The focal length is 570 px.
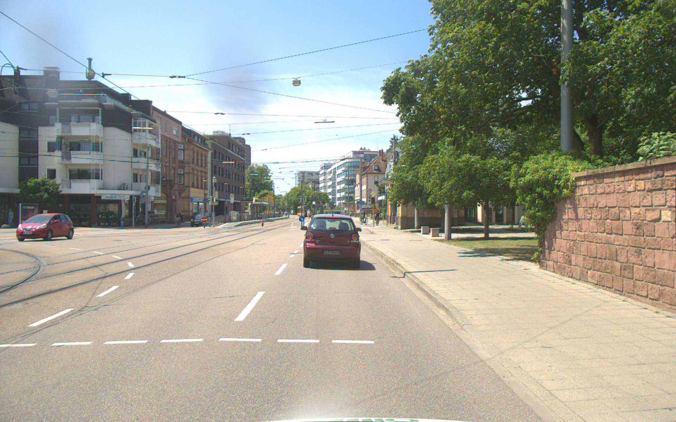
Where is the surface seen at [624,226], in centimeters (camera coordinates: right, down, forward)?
(466, 30, 942)

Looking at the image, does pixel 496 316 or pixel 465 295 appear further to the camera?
pixel 465 295

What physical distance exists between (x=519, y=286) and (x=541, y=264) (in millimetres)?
2887

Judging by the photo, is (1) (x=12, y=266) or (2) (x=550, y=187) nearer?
(2) (x=550, y=187)

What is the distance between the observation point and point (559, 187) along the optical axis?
11.9 m

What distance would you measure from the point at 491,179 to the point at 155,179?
51805 mm

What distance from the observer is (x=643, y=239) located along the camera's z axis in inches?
350

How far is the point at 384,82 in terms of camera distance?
60.0 feet

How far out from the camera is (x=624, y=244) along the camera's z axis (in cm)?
942

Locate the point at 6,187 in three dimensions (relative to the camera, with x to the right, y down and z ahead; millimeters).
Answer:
(-34231, -1916, 57805)

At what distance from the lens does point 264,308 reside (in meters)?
9.07

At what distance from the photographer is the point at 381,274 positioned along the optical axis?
47.7 feet

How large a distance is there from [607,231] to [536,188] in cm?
262

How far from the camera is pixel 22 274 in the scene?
49.8 ft

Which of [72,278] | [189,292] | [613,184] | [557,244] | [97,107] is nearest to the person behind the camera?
[613,184]

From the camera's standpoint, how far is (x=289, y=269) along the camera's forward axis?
50.3 feet

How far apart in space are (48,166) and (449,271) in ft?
189

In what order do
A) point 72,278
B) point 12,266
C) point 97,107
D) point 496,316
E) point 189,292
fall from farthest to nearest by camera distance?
point 97,107 > point 12,266 > point 72,278 > point 189,292 > point 496,316

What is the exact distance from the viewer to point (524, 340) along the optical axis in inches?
270

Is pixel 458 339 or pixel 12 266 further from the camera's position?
pixel 12 266

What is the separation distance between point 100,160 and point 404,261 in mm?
50561

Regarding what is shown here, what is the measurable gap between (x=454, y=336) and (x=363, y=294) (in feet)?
12.5

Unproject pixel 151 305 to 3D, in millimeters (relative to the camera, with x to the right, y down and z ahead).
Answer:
(-3296, 1593, 9749)
